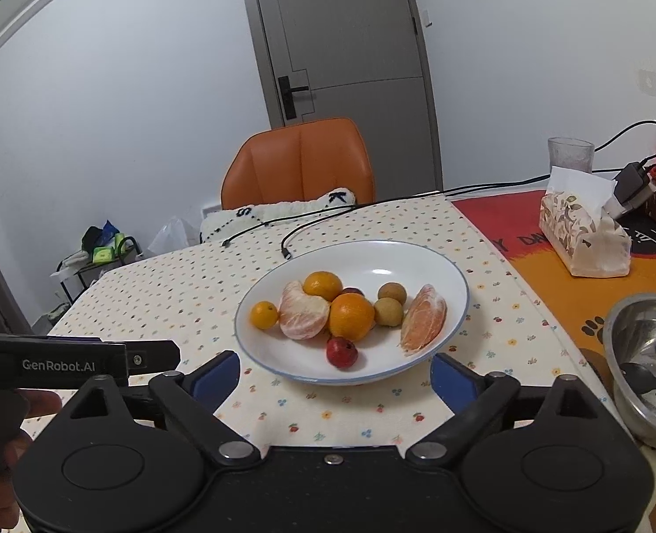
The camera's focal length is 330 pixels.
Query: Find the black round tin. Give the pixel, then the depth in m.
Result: Not in this picture.
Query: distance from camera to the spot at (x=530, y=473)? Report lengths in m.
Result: About 0.042 m.
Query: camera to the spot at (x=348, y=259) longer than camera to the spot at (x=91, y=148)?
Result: No.
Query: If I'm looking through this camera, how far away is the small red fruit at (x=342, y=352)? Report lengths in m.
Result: About 0.244 m.
